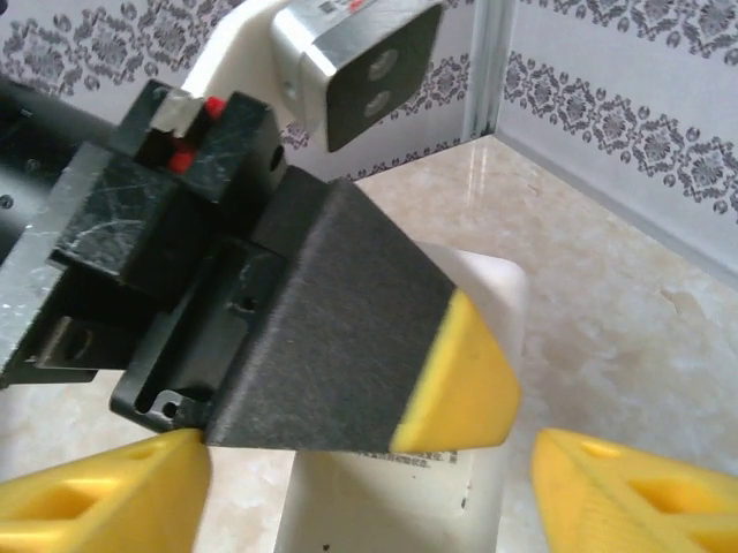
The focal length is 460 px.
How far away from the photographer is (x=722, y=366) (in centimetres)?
38.7

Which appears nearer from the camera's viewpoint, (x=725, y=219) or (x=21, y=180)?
(x=21, y=180)

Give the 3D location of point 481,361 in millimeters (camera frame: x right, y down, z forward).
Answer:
(24, 17, 97)

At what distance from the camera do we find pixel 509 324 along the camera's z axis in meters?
0.126

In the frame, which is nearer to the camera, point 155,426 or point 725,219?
point 155,426

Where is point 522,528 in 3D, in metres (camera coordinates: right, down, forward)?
(0.106, 0.170, 0.309)

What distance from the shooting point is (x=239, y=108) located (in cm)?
8.8

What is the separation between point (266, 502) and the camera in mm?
330

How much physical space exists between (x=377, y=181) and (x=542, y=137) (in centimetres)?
25.2

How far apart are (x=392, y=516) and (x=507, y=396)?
0.043 m

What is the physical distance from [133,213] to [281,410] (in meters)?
0.043

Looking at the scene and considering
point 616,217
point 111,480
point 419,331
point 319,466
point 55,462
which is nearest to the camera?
point 111,480

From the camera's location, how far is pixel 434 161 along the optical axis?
2.106 ft

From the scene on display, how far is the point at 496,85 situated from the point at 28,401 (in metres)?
0.700

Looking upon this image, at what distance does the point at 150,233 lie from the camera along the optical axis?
7.5 centimetres

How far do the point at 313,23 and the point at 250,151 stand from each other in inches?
1.98

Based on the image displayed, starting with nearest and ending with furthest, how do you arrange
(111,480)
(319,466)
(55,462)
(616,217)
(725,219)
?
(111,480)
(319,466)
(55,462)
(725,219)
(616,217)

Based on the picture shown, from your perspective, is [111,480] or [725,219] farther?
[725,219]

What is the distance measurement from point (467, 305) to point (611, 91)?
565 mm

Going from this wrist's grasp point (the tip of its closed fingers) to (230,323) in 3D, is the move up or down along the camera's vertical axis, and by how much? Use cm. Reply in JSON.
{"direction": "up", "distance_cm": 2.6}

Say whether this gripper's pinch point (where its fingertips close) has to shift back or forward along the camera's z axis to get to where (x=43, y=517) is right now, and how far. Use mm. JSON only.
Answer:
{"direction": "back", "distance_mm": 27}

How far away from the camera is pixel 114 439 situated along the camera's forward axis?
1.216 feet

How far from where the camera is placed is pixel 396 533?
4.49 inches

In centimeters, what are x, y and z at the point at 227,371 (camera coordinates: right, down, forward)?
(-2.8, 1.8, 9.1)

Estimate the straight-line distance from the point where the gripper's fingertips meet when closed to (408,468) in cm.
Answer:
2.8

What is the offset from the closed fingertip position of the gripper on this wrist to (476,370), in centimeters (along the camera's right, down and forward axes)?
(2.2, -1.6, 0.3)

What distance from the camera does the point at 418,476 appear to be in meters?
0.116
